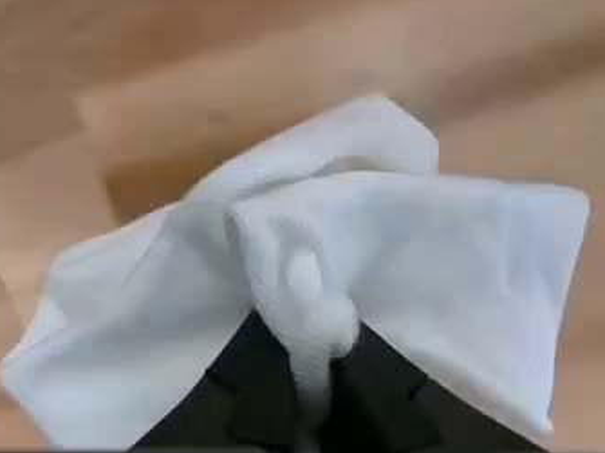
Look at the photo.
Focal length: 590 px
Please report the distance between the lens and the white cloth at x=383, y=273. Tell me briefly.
Roughly 111 mm.
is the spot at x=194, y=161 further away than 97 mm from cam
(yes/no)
yes
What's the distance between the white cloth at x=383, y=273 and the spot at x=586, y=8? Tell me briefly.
Roughly 148 mm in a straight line.
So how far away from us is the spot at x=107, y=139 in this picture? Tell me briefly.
The spot at x=107, y=139 sits about 174 mm away.
